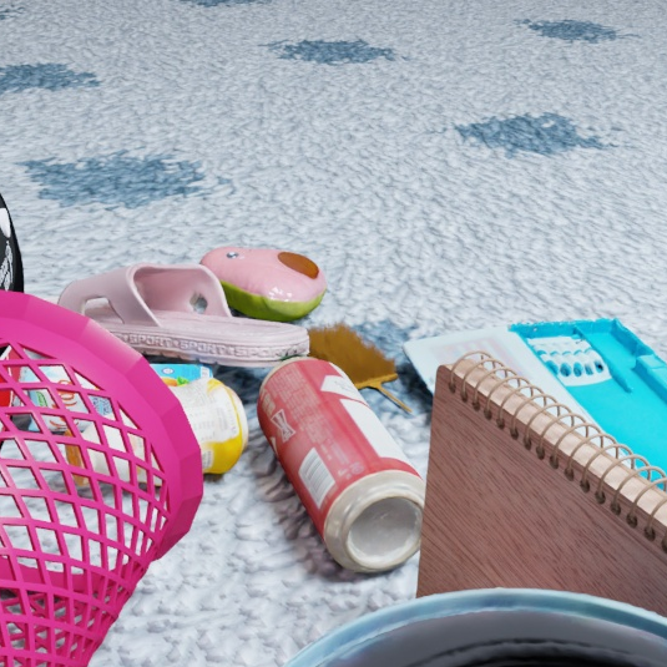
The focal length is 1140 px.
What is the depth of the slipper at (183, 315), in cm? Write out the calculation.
Edges: (60, 295), (308, 335)
Real size across the line of sight ≈ 18.5 cm
Size in the image = √((308 − 60)² + (335 − 295)²) = 251 px
Depth = focal length × real size ÷ size in the image = 1140 × 18.5 ÷ 251 = 84.0 cm
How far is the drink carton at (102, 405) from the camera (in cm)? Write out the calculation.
Edges: (19, 380), (212, 377)
Real size across the line of sight ≈ 13.1 cm
Size in the image = √((212 − 19)² + (380 − 377)²) = 193 px
Depth = focal length × real size ÷ size in the image = 1140 × 13.1 ÷ 193 = 77.4 cm
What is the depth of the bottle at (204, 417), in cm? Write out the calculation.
Edges: (67, 450), (247, 441)
Real size across the line of sight ≈ 11.2 cm
Size in the image = √((247 − 67)² + (450 − 441)²) = 180 px
Depth = focal length × real size ÷ size in the image = 1140 × 11.2 ÷ 180 = 70.9 cm
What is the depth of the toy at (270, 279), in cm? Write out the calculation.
Edges: (200, 264), (325, 279)
Real size across the line of sight ≈ 10.4 cm
Size in the image = √((325 − 200)² + (279 − 264)²) = 126 px
Depth = focal length × real size ÷ size in the image = 1140 × 10.4 ÷ 126 = 94.1 cm
